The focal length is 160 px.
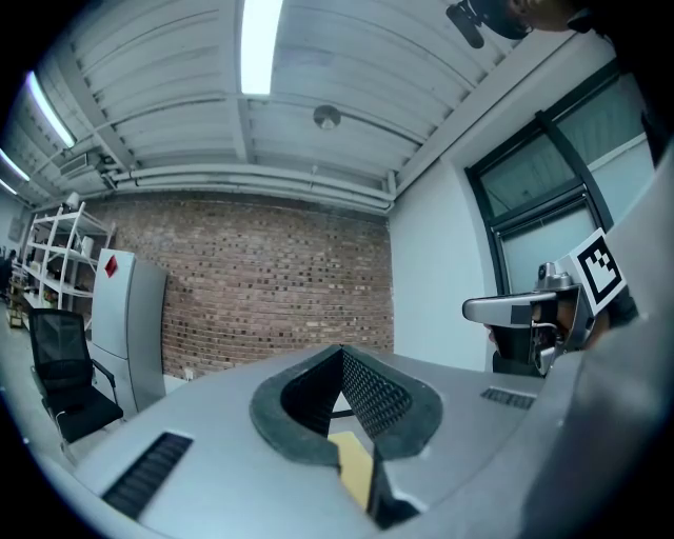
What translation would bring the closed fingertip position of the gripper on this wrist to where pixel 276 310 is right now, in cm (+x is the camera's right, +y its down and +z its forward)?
(-62.0, 35.7, 136.1)

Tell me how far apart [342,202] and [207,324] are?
1.951m

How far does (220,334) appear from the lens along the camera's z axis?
125.3 cm

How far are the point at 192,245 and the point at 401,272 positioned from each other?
7.684 feet

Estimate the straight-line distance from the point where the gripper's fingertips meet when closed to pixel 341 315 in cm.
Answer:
161.1

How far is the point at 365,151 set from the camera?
1462 mm

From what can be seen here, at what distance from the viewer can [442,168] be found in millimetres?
1215

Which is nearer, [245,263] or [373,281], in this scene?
[245,263]

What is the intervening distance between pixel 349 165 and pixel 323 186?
1.471ft

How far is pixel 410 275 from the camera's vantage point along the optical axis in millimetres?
1647

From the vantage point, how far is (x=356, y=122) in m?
1.145

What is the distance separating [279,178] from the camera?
4.662 ft

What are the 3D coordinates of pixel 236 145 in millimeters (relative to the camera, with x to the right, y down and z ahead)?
(-957, -1147, 1110)

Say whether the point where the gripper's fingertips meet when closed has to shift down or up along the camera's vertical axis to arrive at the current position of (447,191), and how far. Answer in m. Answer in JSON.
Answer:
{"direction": "up", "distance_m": 0.754}

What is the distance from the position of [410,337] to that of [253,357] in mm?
1598

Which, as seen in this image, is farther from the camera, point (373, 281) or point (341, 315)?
point (373, 281)

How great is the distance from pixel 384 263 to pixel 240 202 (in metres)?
1.872

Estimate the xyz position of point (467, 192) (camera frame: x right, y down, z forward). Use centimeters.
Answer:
(110.8, -66.1, 107.7)

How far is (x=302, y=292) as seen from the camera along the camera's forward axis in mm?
1585

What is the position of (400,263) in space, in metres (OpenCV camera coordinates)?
(0.736, -0.054, 1.821)

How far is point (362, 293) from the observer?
1.781 meters

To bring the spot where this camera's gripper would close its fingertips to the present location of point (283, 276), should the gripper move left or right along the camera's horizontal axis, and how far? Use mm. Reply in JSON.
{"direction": "left", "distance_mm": 566}

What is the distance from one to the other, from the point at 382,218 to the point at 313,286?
1.336 metres

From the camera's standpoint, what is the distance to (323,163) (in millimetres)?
1643
